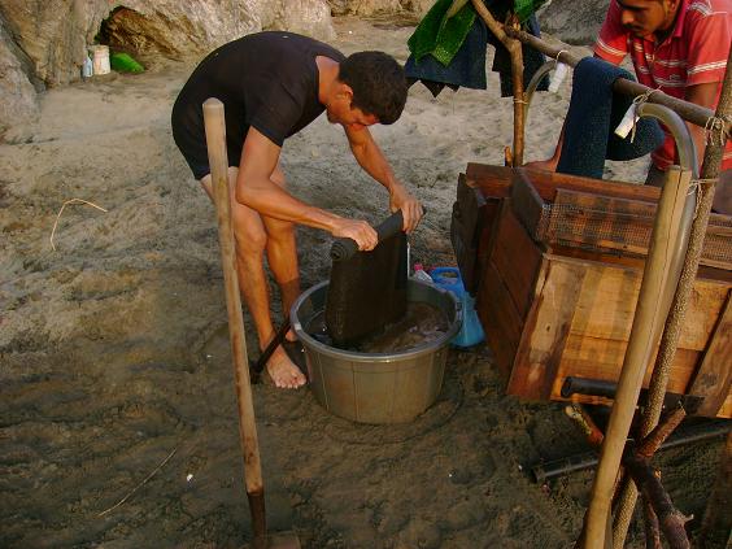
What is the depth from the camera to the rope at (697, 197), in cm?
135.7
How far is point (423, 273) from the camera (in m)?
3.516
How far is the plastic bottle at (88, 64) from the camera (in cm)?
660.9
